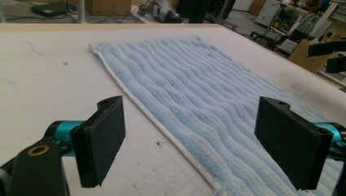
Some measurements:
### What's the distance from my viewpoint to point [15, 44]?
The distance between the camera and point [15, 44] comes out to 8.7 in.

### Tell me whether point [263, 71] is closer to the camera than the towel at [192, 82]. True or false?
false

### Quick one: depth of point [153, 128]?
The estimated depth of point [153, 128] from the camera is 7.0 in.

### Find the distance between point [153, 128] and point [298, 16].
Measured in 3D, the distance from point [153, 128] to point [298, 16] is 170.1 in.

